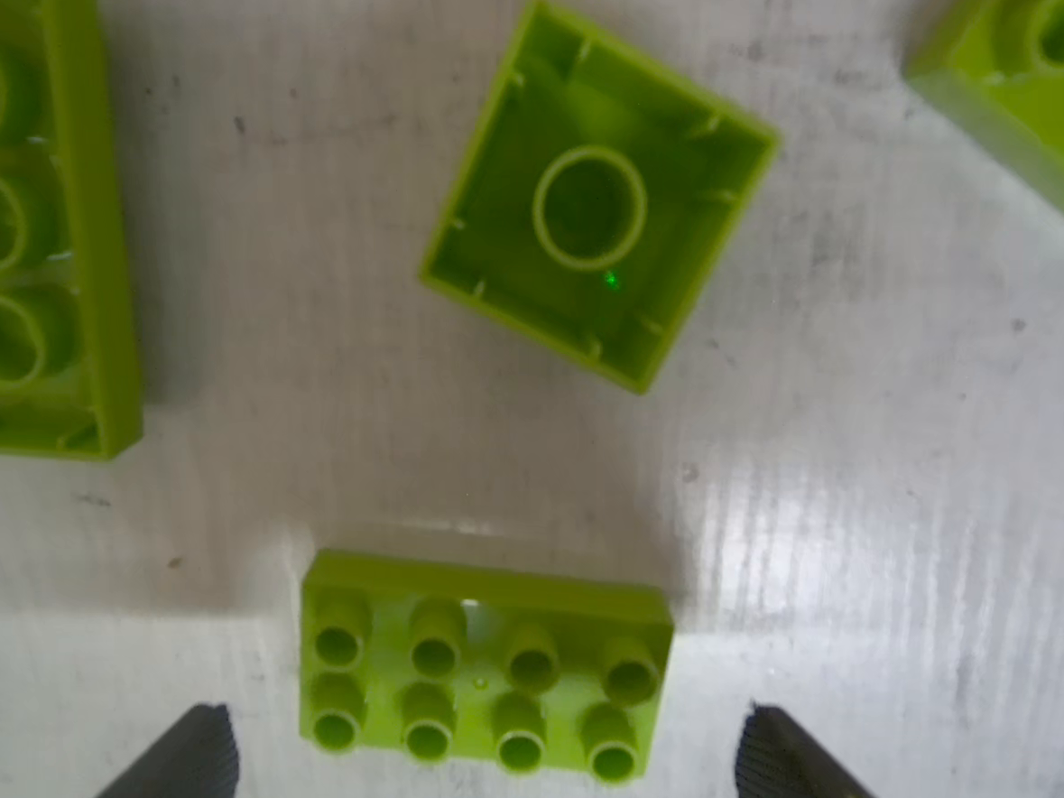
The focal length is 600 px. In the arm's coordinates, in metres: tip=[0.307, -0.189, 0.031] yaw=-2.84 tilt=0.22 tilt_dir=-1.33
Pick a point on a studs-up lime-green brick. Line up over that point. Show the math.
Studs-up lime-green brick: pixel (483, 666)
Where the gripper would land: (484, 699)
Gap right in the image ≈ 0.000 m
Gap up in the image ≈ 0.005 m
Image right, in the arm's axes = (cos(yaw), sin(yaw)) = (cos(-2.84), sin(-2.84)) = (-0.955, -0.297)
Image up, in the arm's axes = (-sin(yaw), cos(yaw)) = (0.297, -0.955)
Move = gap right × image right + gap up × image up = 0.000 × (-0.955, -0.297) + 0.005 × (0.297, -0.955) = (0.001, -0.005) m
Goal = tip + move = (0.307, -0.189) + (0.001, -0.005) = (0.308, -0.194) m
Distance to move = √(0.001² + (-0.005)²) = 0.005 m
Already lined up (within 0.02 m)? 0.005 < 0.02, so yes
